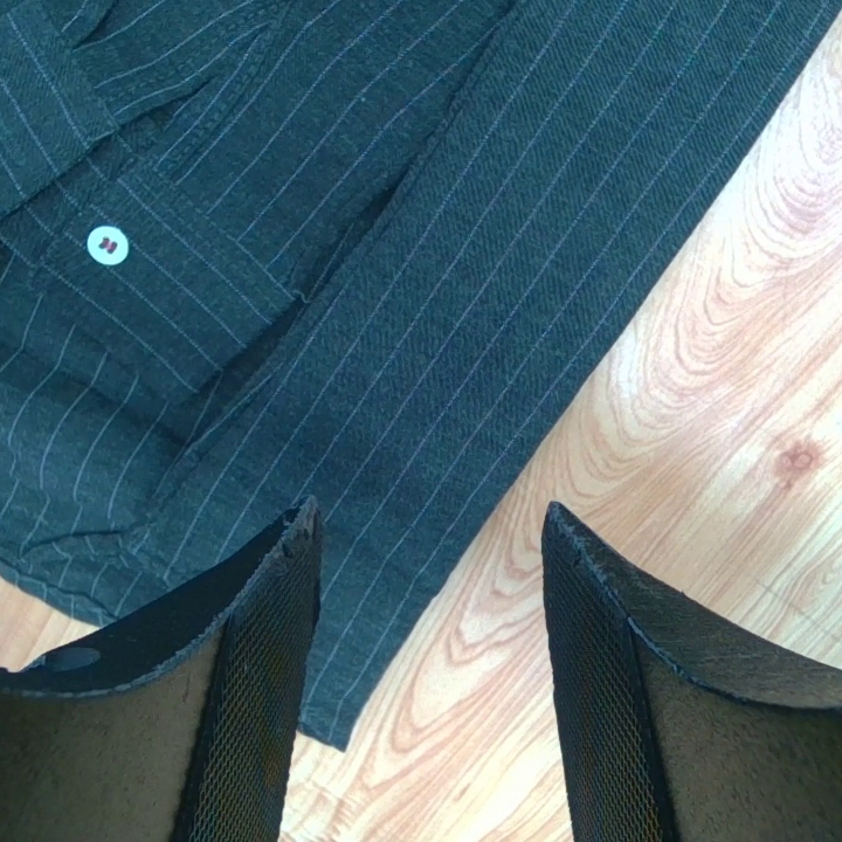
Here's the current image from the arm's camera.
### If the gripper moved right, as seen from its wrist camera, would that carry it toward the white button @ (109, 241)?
No

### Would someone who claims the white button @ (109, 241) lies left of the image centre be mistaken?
No

